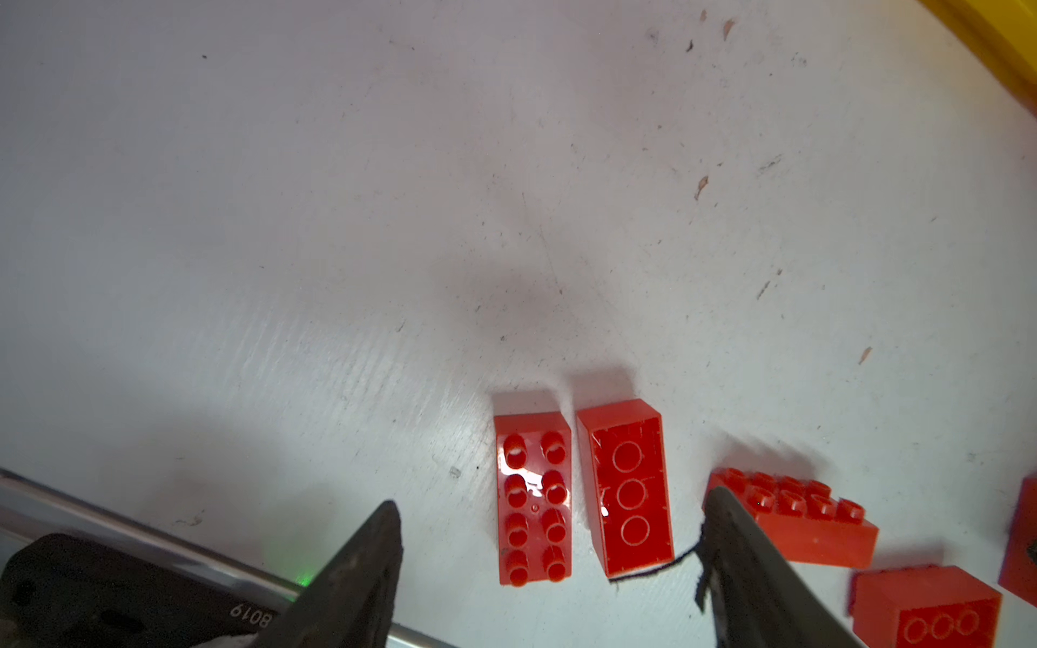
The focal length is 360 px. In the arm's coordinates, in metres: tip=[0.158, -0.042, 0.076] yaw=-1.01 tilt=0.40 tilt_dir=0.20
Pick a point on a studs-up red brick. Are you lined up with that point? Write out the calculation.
Studs-up red brick: at (533, 493)
Going straight down, the gripper lands at: (498, 439)
Error right in the picture ≈ 0.015 m
Error up in the picture ≈ -0.023 m
Picture right, in the arm's axes = (cos(yaw), sin(yaw)) = (cos(-1.01), sin(-1.01)) = (0.532, -0.847)
Picture up, in the arm's axes = (-sin(yaw), cos(yaw)) = (0.847, 0.532)
Move = error right · picture right + error up · picture up = 0.015 · (0.532, -0.847) + (-0.023) · (0.847, 0.532) = (-0.012, -0.025) m
Target = tip + move = (0.158, -0.042) + (-0.012, -0.025) = (0.146, -0.067) m
Distance to move = √((-0.012)² + (-0.025)²) = 0.028 m
Lined up (within 0.02 m)? 0.028 ≥ 0.02, so no
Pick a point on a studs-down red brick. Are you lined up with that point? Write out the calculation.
Studs-down red brick: at (625, 487)
Going straight down, the gripper lands at: (498, 439)
Error right in the picture ≈ 0.053 m
Error up in the picture ≈ -0.023 m
Picture right, in the arm's axes = (cos(yaw), sin(yaw)) = (cos(-1.01), sin(-1.01)) = (0.532, -0.847)
Picture up, in the arm's axes = (-sin(yaw), cos(yaw)) = (0.847, 0.532)
Move = error right · picture right + error up · picture up = 0.053 · (0.532, -0.847) + (-0.023) · (0.847, 0.532) = (0.009, -0.057) m
Target = tip + move = (0.158, -0.042) + (0.009, -0.057) = (0.167, -0.099) m
Distance to move = √(0.009² + (-0.057)²) = 0.058 m
Lined up (within 0.02 m)? 0.058 ≥ 0.02, so no
